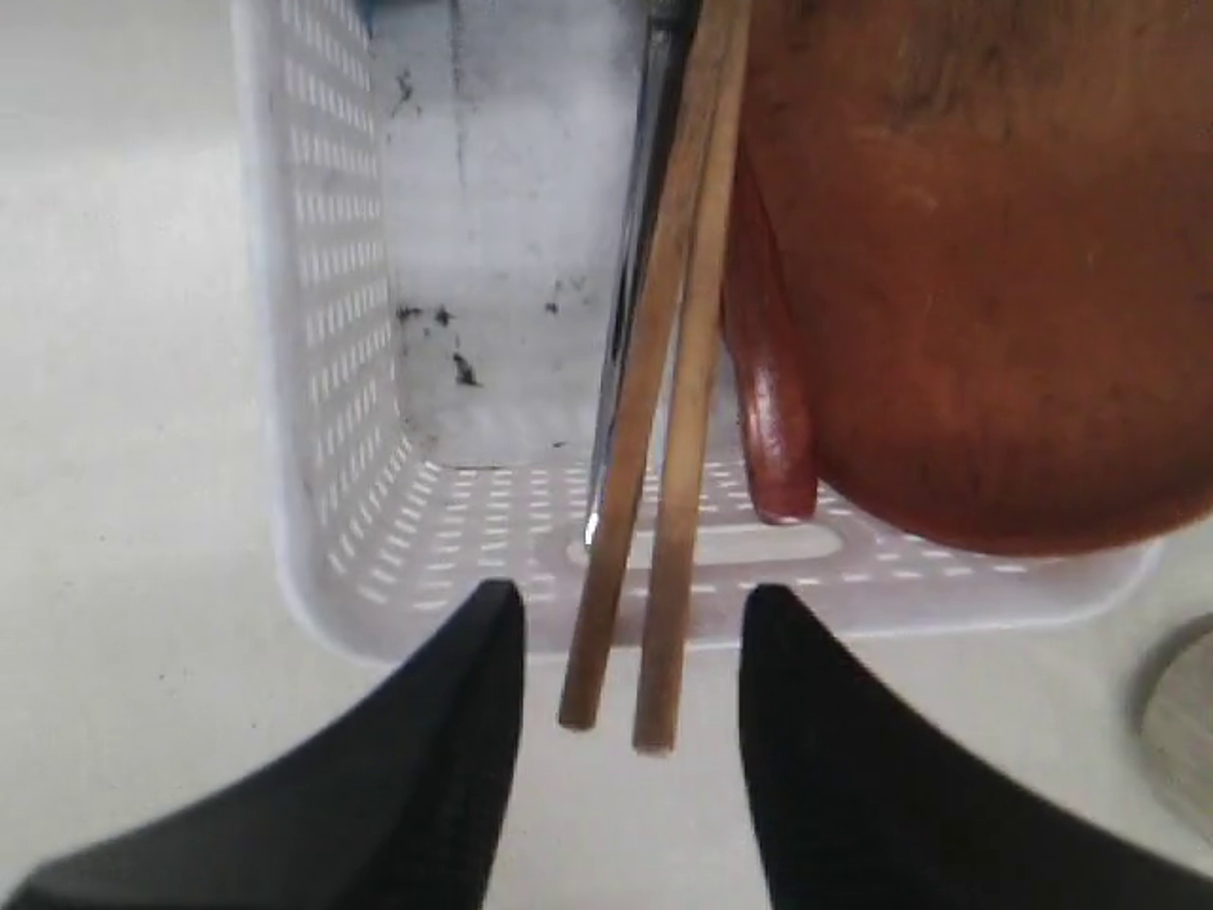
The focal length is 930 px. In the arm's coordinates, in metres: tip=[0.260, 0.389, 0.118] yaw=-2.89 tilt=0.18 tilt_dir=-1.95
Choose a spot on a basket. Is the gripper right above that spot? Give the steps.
Basket: at (436, 162)
Going straight down, the gripper lands at: (551, 449)
Offset right in the picture ≈ -0.028 m
Offset up in the picture ≈ 0.070 m
Picture right, in the arm's axes = (cos(yaw), sin(yaw)) = (cos(-2.89), sin(-2.89)) = (-0.969, -0.249)
Picture up, in the arm's axes = (-sin(yaw), cos(yaw)) = (0.249, -0.969)
Move = offset right * picture right + offset up * picture up = -0.028 * (-0.969, -0.249) + 0.070 * (0.249, -0.969) = (0.045, -0.061) m
Target = tip + move = (0.260, 0.389) + (0.045, -0.061) = (0.305, 0.328) m
Distance to move = sqrt(0.045^2 + (-0.061)^2) = 0.076 m
Lined up (within 0.02 m)? 0.076 >= 0.02, so no
